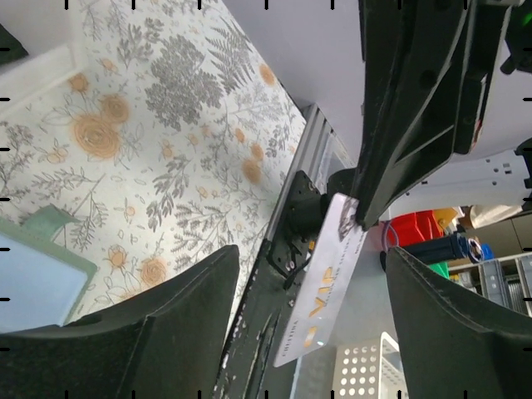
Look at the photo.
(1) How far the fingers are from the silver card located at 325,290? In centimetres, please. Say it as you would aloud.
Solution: four centimetres
